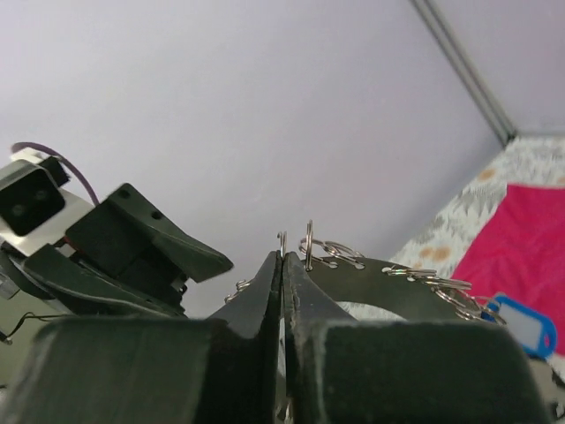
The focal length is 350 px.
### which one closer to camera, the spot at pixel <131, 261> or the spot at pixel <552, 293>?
the spot at pixel <131, 261>

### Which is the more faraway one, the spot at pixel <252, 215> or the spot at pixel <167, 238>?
the spot at pixel <252, 215>

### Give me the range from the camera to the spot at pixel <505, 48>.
69 cm

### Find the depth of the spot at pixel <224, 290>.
83 cm

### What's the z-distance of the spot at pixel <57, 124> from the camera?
69 cm

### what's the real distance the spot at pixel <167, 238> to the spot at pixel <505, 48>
77 cm

